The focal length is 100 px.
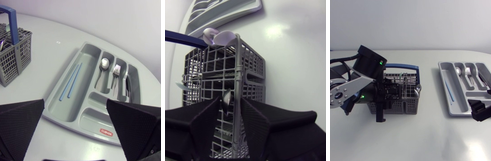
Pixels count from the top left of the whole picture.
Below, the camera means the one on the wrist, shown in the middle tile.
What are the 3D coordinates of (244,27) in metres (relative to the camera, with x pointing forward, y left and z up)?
(0.275, 0.000, 0.158)

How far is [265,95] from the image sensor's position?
22.2 cm

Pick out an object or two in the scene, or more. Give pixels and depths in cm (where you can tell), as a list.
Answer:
- cutlery handle [226, 95]
- cutlery basket [252, 67]: 16.9 cm

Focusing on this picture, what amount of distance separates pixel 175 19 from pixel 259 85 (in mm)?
804

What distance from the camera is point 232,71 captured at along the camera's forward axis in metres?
0.133

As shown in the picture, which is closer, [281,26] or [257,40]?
[281,26]

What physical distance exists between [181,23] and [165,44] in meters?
0.210

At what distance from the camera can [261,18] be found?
24.7 centimetres

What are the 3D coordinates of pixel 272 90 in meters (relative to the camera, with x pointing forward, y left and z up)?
(0.221, -0.060, -0.022)

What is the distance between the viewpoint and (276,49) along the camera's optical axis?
0.733 feet

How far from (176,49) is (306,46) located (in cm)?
68.4

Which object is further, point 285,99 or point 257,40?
point 257,40

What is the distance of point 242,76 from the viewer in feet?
0.382

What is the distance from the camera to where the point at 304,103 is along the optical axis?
18.2cm

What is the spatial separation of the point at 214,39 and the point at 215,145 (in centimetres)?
15.3

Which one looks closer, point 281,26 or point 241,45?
point 241,45

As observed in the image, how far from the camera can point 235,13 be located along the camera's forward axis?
0.798ft

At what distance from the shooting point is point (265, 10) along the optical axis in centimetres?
24.1
